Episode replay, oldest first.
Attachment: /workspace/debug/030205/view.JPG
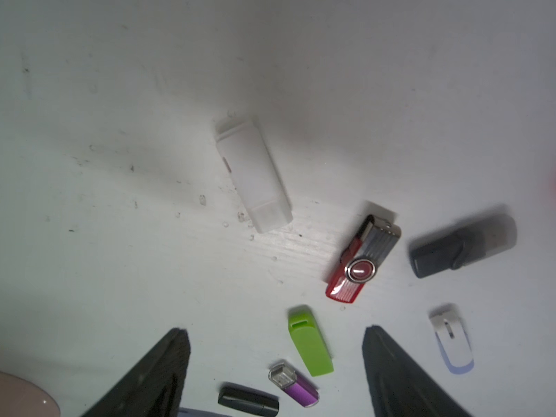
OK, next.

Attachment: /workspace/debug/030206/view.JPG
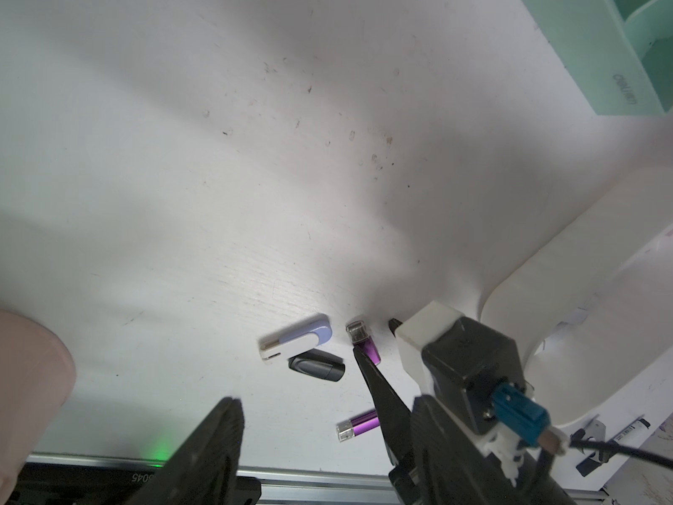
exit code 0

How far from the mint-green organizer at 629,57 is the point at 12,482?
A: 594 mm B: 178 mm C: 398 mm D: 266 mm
C
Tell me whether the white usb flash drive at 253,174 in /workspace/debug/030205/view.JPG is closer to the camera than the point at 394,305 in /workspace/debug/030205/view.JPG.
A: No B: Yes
B
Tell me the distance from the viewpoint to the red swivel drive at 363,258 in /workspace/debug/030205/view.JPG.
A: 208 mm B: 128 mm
B
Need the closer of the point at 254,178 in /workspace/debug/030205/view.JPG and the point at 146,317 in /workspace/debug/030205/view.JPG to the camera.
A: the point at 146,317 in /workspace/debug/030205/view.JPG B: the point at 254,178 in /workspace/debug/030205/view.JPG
B
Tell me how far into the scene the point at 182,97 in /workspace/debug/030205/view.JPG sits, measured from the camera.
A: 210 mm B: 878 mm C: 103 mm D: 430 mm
C
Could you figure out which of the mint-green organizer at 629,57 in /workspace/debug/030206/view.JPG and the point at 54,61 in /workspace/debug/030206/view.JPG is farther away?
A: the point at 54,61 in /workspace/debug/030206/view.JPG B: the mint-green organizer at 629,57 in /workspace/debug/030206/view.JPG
B
